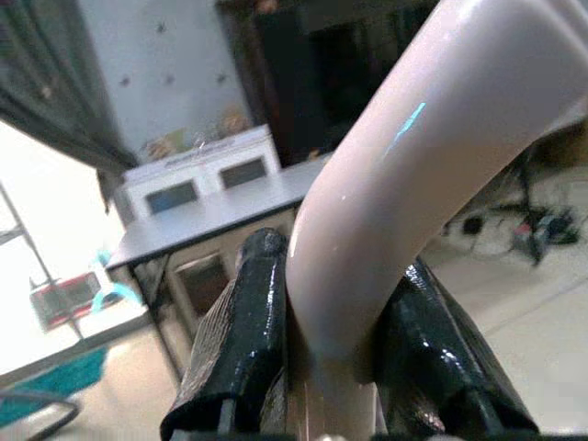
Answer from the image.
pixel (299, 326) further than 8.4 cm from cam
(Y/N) N
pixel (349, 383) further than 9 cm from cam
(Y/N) N
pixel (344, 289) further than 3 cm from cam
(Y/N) Y
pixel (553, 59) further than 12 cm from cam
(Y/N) N
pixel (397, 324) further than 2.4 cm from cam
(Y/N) Y
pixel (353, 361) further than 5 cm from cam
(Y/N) Y
